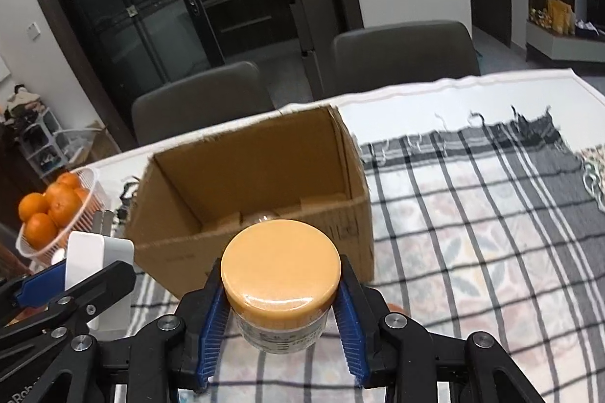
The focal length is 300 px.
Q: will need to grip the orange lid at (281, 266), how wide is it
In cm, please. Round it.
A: 4
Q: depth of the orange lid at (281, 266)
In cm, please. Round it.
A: 10
